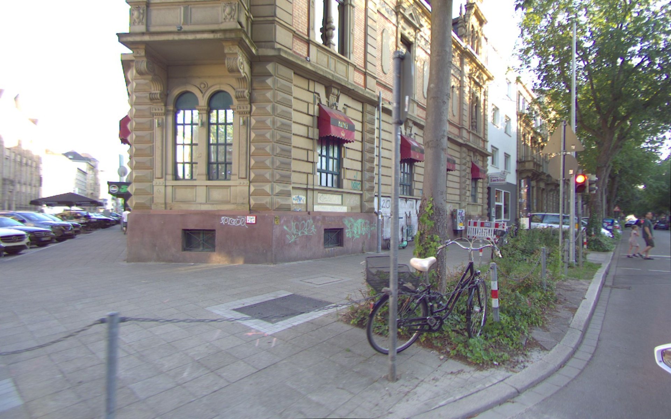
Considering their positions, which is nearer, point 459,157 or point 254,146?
point 254,146

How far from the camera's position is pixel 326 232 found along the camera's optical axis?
10410mm

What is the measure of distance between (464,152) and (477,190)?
3.47 meters

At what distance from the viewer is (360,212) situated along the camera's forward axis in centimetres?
1154

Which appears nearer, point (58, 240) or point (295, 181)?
point (295, 181)

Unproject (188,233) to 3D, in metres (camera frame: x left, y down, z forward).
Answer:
(3.88, 0.52, 8.97)

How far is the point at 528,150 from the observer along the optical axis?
33252mm

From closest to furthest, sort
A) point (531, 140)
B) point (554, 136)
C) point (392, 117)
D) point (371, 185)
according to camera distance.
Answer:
point (392, 117), point (554, 136), point (371, 185), point (531, 140)

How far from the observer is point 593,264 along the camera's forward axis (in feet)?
33.3

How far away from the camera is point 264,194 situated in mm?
8578

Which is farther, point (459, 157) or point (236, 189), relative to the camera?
point (459, 157)

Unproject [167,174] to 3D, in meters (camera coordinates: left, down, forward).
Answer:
(4.39, -0.92, 8.85)

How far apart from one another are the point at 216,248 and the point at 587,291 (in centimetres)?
814

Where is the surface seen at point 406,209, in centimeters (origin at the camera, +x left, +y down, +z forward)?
(-285, -9, 1422)

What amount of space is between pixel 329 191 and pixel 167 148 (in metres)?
4.51

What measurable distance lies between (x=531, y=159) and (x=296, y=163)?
2640cm

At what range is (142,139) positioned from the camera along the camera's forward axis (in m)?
8.90

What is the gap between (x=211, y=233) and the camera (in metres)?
8.83

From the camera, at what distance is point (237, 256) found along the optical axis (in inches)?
338

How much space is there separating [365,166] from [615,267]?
8461mm

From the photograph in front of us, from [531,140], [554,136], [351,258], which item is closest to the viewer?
[554,136]

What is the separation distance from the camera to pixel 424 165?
4.61 meters

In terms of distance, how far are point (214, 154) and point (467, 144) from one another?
15.0 meters
